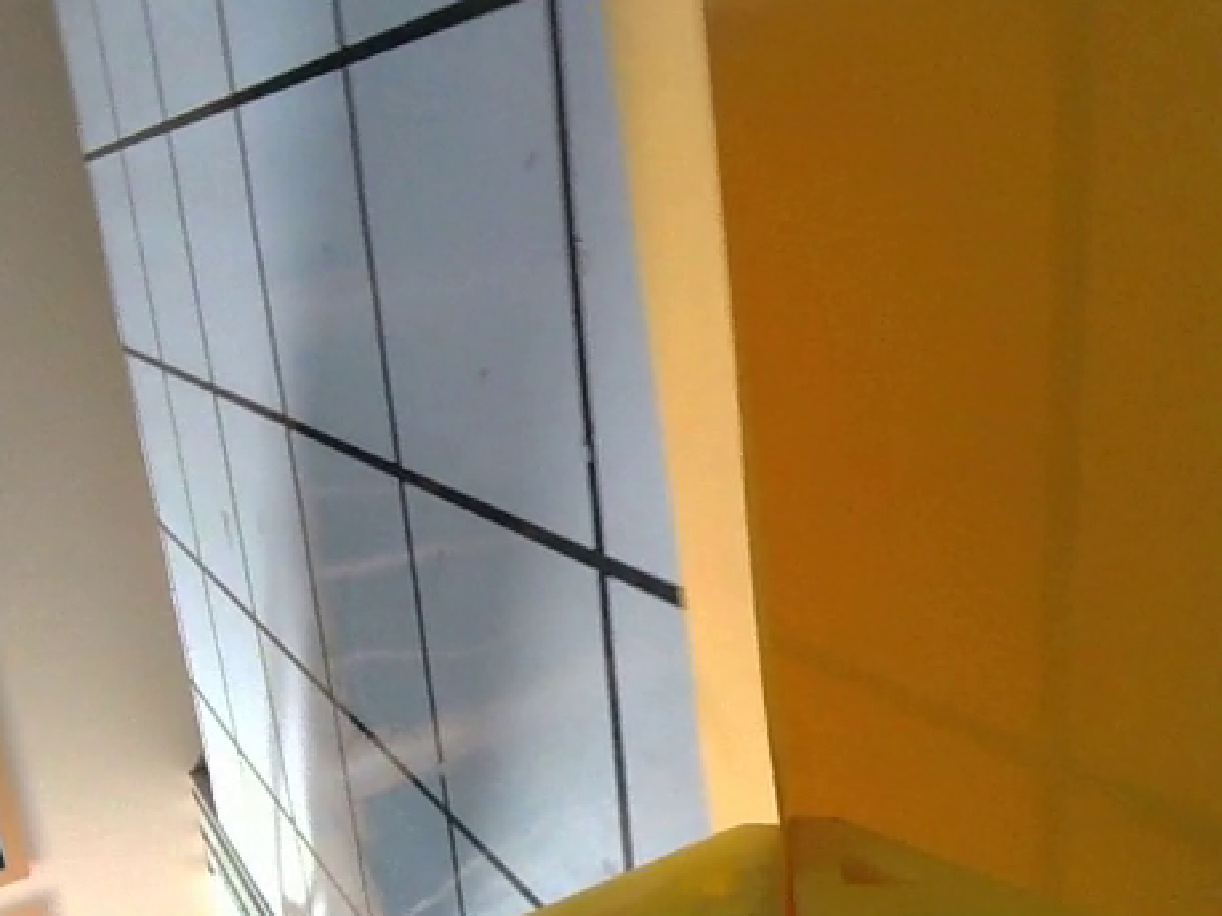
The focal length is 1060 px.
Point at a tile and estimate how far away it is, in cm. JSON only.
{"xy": [453, 110], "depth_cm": 20.5}
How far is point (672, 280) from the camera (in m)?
0.157
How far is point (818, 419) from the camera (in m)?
0.140
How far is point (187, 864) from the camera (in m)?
0.726
